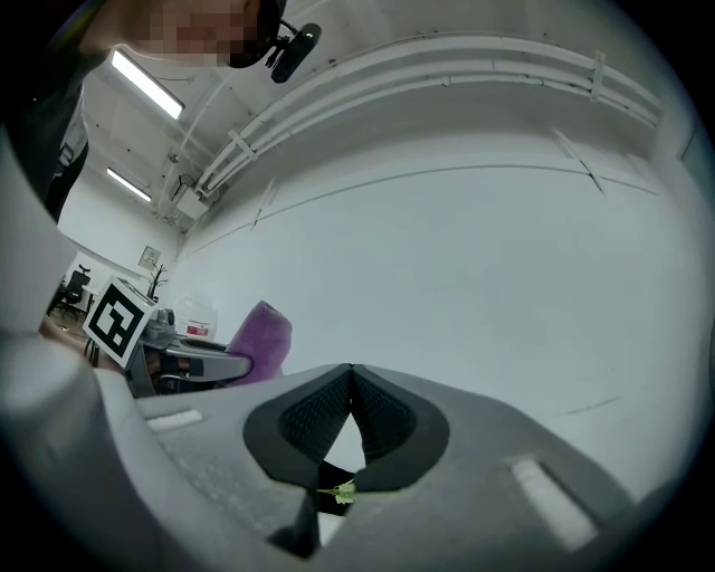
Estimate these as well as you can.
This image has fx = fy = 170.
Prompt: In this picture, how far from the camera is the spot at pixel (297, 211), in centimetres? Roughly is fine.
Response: 113 centimetres

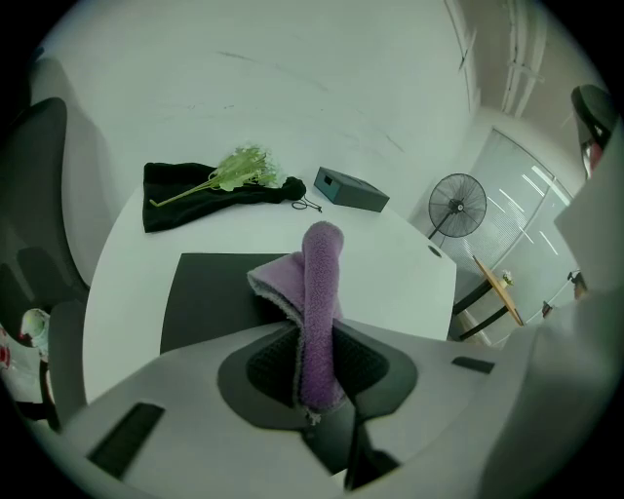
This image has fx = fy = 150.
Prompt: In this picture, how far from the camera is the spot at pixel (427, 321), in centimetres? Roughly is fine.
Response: 19 centimetres

